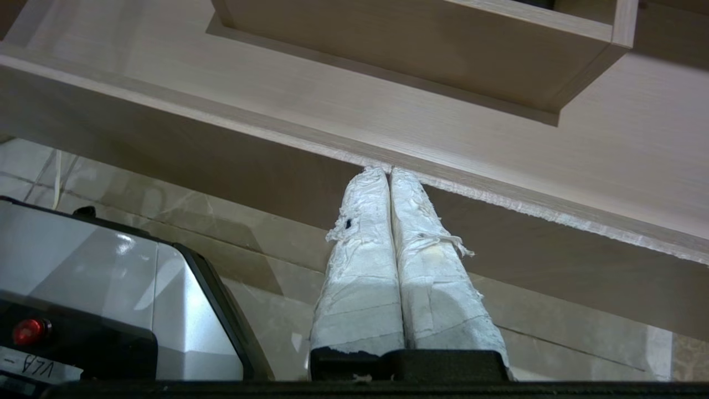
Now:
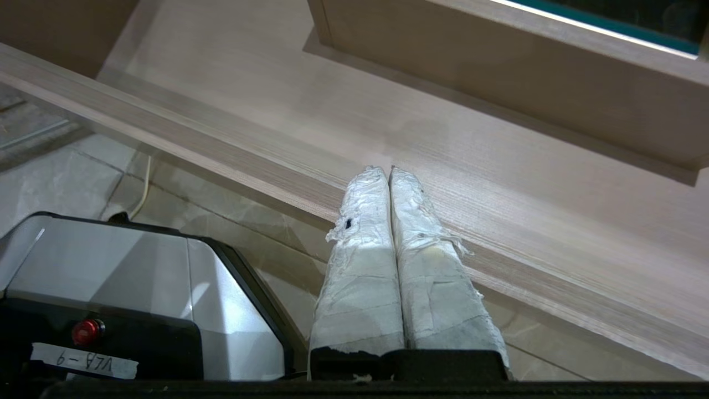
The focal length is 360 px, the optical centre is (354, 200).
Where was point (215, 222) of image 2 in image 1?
[139, 223]
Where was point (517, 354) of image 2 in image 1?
hidden
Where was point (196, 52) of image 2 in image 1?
[95, 40]
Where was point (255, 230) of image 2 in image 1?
[183, 228]
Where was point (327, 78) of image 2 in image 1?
[230, 59]
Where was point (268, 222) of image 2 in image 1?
[196, 218]
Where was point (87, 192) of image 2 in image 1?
out of view
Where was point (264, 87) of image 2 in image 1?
[167, 71]
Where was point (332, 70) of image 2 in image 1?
[234, 51]
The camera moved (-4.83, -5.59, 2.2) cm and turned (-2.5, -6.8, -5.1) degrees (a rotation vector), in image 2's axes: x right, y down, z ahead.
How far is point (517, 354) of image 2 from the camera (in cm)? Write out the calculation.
In image 1: hidden, so can't triangulate
Depth by eye: about 55.2 cm
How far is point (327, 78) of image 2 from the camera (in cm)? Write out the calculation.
In image 1: (230, 59)
Lens distortion: small
Corrected for the turn = (230, 59) rotated by (2.5, 6.8, 5.1) degrees = (288, 37)
Parallax in y = 37 - 78 = -41 px
Pixels from centre = 37 - 200 = -163 px
Depth = (focal length * move down - pixels from centre * move ahead) / parallax = (360 * (-5.59) - (-163) * 2.2) / (-41) = (-2012.4 - (-358.6)) / (-41) = -1653.8 / (-41) = 40.3 cm
